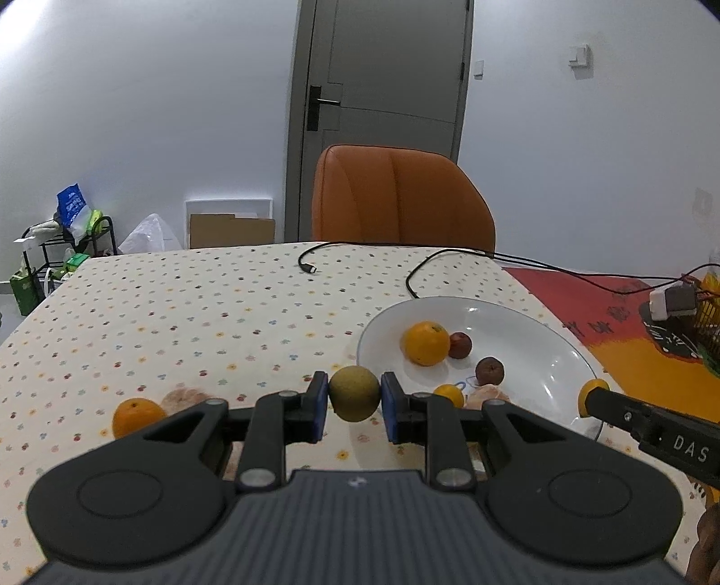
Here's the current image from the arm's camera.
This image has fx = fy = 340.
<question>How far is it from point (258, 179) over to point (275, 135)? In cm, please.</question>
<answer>Approximately 23.8 cm.</answer>
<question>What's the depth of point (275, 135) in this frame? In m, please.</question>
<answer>About 1.455 m from the camera.</answer>
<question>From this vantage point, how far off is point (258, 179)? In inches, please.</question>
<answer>60.9 in, roughly.</answer>
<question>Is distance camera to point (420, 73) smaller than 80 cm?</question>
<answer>nope</answer>
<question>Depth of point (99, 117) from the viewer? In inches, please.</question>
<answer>Looks like 45.6 in.</answer>
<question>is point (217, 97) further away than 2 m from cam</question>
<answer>nope</answer>
